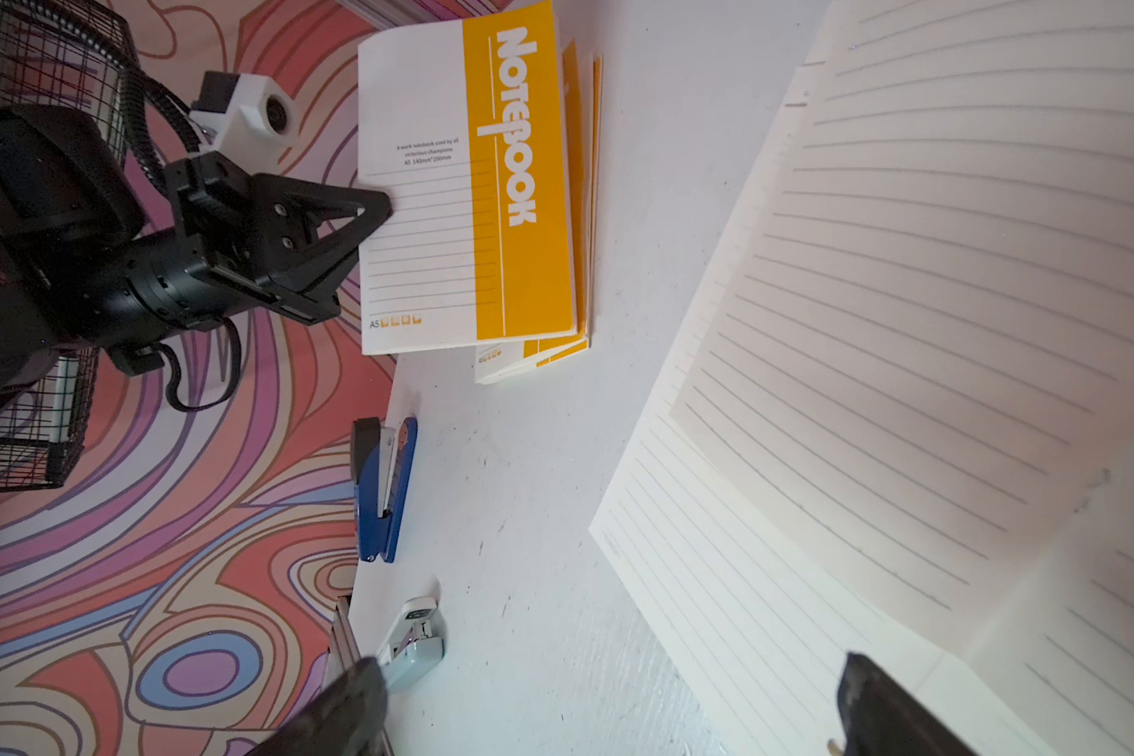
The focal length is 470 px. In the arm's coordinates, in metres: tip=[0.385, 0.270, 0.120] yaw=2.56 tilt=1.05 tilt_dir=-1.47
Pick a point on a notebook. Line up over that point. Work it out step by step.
Notebook: at (467, 259)
Spot straight below the gripper: (837, 635)
Offset right in the image ≈ -0.186 m
Offset up in the image ≈ 0.197 m
Image right, in the arm's axes = (cos(yaw), sin(yaw)) = (cos(2.56), sin(2.56)) = (-0.836, 0.549)
Image up, in the arm's axes = (-sin(yaw), cos(yaw)) = (-0.549, -0.836)
Move = offset right × image right + offset up × image up = -0.186 × (-0.836, 0.549) + 0.197 × (-0.549, -0.836) = (0.047, -0.267) m
New position = tip + move = (0.385, 0.270) + (0.047, -0.267) = (0.432, 0.003) m
Distance to move = √(0.047² + (-0.267)²) = 0.271 m
Lined up already (within 0.02 m)? 0.271 ≥ 0.02, so no
